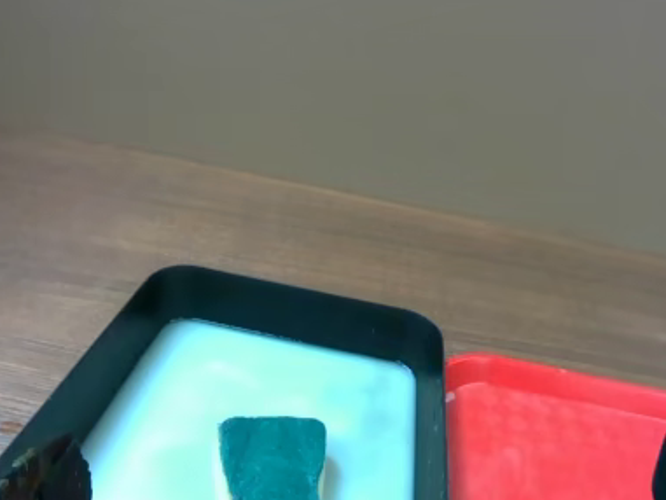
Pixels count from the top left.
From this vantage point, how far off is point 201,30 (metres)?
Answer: 0.564 m
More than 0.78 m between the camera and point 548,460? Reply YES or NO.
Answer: NO
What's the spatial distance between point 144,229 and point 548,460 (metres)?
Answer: 0.360 m
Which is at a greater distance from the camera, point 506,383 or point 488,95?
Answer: point 488,95
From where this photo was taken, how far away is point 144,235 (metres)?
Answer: 0.486 m
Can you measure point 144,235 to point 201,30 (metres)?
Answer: 0.218 m
